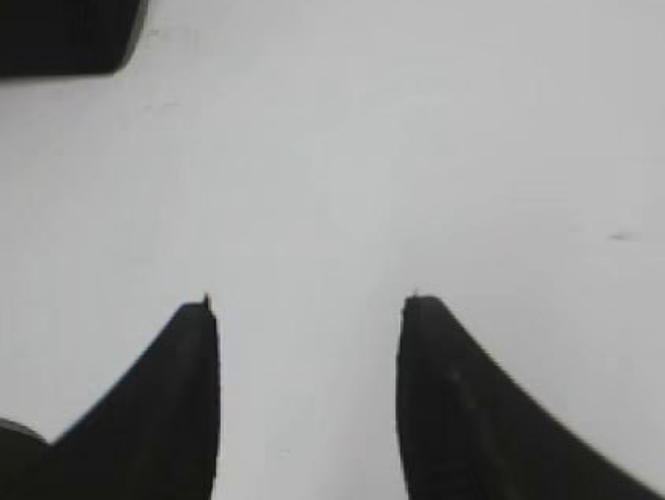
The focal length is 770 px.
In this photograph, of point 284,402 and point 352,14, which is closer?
point 284,402

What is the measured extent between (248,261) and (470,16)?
19.8 centimetres

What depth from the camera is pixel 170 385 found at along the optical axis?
3.61 inches

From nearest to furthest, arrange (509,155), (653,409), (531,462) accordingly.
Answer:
(531,462) → (653,409) → (509,155)

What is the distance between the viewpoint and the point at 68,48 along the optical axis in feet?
1.33

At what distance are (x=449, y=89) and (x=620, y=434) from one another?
0.19 m

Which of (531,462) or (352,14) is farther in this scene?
(352,14)

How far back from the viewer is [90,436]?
8.2cm

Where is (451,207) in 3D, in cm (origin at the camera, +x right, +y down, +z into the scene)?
(5.7, -2.1, 37.3)

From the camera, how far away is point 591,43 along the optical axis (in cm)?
42.7

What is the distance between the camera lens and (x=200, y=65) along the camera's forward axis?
42.2 centimetres

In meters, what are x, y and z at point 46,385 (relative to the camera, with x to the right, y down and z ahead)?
(-0.121, 0.057, 0.331)

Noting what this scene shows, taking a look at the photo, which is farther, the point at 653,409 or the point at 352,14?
the point at 352,14

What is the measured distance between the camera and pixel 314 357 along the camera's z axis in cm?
33.7

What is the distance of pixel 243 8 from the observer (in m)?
0.44

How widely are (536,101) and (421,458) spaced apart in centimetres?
33.2

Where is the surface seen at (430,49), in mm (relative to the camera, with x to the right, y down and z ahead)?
(55, -111, 426)

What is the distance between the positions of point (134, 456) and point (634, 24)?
16.87 inches

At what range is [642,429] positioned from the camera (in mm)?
320

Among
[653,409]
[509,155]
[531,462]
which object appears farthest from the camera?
[509,155]

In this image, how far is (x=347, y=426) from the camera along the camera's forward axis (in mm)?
321

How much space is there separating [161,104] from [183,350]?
330mm
